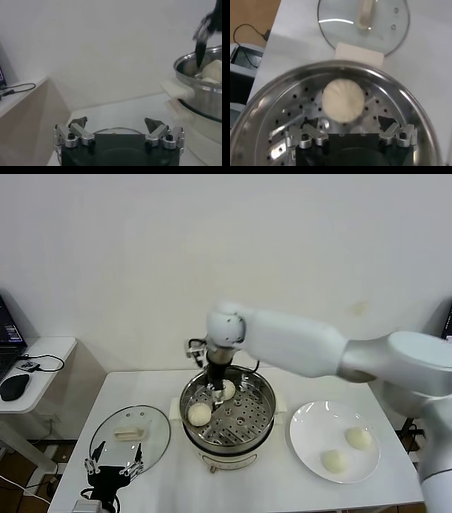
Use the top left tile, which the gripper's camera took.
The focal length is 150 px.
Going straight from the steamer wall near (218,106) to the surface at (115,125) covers 36.3 centimetres.
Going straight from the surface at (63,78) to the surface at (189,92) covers 54.0 centimetres.
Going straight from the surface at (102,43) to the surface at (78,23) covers 12.1 centimetres.
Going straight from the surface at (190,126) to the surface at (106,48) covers 42.7 centimetres.
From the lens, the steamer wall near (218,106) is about 25.6 centimetres away.
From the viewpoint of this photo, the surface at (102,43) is 61.6 centimetres away.
